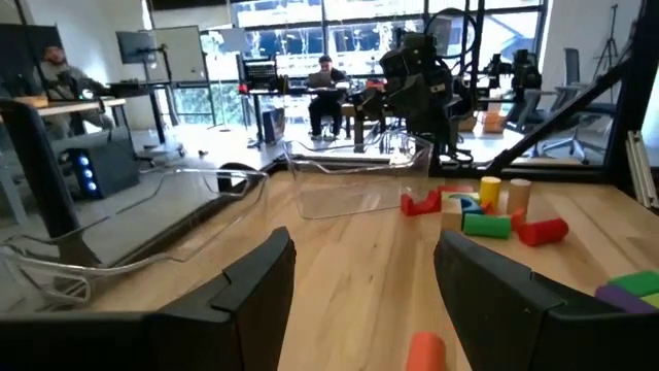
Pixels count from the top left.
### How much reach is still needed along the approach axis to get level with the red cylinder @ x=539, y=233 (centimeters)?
28.3 centimeters

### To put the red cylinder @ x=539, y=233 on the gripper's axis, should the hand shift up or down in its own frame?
down

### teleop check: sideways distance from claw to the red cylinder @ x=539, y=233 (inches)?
right 10.0 inches

